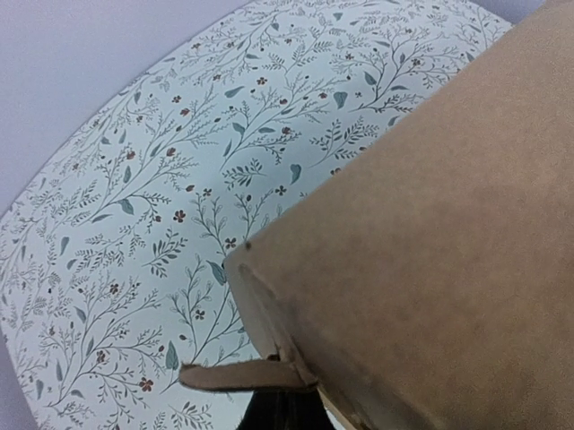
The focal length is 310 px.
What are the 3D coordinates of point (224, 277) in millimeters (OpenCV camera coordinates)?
(-65, 73, 324)

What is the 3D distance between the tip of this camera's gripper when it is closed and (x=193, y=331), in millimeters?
246

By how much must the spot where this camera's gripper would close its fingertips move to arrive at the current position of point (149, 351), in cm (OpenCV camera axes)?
(-15.4, 10.8, 20.8)

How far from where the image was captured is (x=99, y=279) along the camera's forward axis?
13.65 inches

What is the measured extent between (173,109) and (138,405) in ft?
1.374

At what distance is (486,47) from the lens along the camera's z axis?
1.331ft

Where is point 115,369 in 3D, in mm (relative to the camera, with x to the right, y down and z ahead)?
(-203, 191, 295)

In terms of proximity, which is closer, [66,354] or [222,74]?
[66,354]

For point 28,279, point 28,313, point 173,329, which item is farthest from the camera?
point 28,279

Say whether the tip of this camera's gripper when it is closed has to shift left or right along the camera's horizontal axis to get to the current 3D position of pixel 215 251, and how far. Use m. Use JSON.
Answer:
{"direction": "left", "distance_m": 0.077}

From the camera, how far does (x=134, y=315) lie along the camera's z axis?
12.60 inches

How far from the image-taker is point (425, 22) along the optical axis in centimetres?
44.9

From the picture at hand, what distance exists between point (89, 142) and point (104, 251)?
0.223 metres

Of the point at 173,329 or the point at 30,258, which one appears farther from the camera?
the point at 30,258

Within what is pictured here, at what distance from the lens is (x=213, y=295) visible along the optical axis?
31.7 cm

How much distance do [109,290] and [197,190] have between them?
0.174 m

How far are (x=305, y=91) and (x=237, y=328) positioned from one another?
0.322 meters

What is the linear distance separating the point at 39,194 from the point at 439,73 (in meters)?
0.709

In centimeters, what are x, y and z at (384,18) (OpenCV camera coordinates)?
(18.3, -35.2, 46.5)

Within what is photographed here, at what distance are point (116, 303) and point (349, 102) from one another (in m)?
0.401

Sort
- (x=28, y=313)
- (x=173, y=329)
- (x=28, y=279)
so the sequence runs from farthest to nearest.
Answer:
(x=28, y=279) → (x=28, y=313) → (x=173, y=329)

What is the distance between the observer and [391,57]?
0.418m

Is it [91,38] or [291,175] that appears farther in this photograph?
[91,38]

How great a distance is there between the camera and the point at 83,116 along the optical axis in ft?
1.564

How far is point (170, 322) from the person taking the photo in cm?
31.1

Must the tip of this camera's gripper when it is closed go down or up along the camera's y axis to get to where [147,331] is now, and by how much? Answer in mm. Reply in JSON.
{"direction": "down", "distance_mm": 86}

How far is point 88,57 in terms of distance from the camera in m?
0.410
